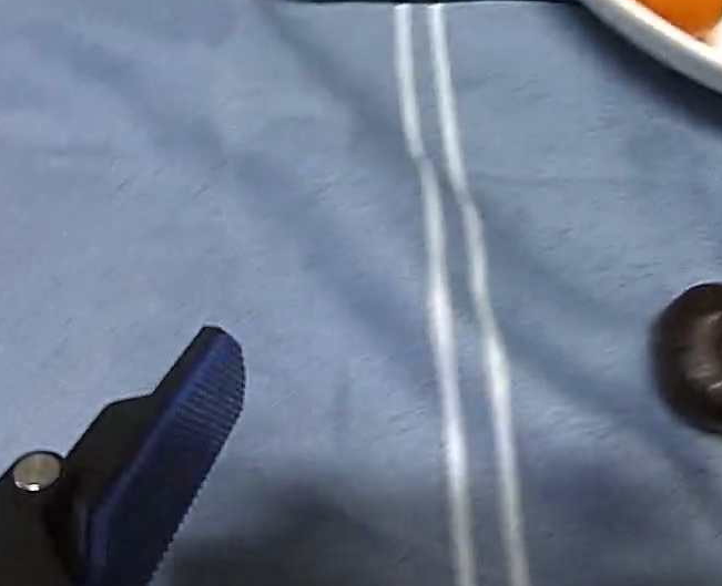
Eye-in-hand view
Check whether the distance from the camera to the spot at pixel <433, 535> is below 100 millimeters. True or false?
False
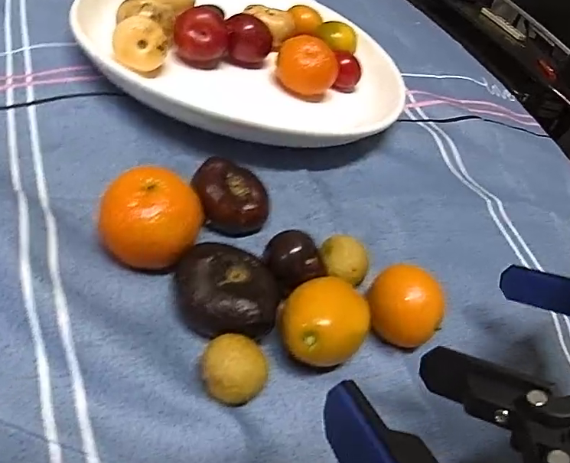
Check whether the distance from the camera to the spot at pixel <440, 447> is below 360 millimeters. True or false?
True
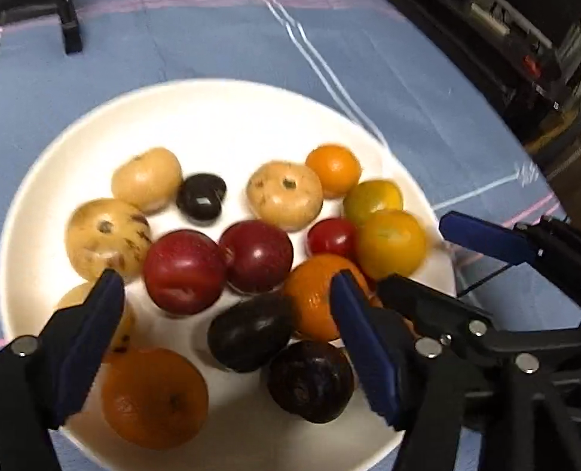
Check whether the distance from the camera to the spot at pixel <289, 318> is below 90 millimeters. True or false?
False
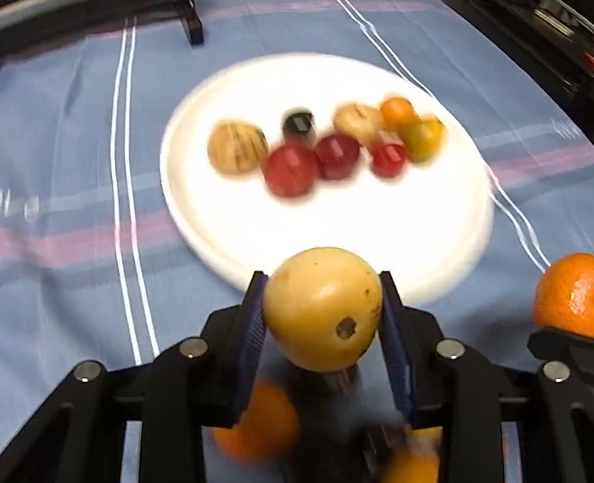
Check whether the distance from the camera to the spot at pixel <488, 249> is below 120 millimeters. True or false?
False
